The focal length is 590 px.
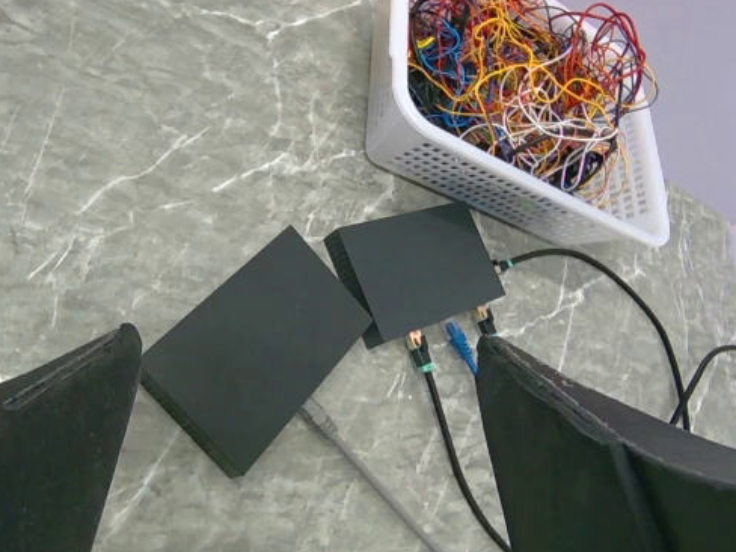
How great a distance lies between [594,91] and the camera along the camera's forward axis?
602 mm

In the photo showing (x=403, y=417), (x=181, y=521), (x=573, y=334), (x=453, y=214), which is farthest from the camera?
(x=573, y=334)

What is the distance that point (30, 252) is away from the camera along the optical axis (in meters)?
0.36

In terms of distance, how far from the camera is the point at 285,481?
407 millimetres

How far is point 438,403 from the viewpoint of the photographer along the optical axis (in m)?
0.50

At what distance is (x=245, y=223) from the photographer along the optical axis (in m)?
0.46

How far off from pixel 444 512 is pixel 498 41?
406 millimetres

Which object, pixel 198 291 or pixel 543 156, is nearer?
pixel 198 291

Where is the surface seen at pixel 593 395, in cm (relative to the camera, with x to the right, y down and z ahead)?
(3.9, 2.1, 10.6)

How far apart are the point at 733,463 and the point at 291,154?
464 mm

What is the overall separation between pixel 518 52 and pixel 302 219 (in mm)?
253

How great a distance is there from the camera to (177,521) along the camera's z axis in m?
0.36

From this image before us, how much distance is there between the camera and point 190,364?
0.37 meters

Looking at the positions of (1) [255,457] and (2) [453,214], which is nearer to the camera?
(1) [255,457]

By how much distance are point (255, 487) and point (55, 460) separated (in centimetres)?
31.3

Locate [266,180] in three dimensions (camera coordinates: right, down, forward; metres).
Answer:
(-0.084, -0.079, 0.483)

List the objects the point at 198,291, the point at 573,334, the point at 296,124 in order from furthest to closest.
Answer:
the point at 573,334, the point at 296,124, the point at 198,291

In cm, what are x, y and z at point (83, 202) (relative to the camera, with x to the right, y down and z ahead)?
(-19.4, -5.0, 39.0)

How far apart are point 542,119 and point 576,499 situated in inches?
19.83

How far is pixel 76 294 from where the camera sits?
14.48 inches

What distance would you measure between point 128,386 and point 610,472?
0.11 m

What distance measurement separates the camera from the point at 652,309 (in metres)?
0.75

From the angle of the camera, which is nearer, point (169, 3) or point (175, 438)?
point (175, 438)
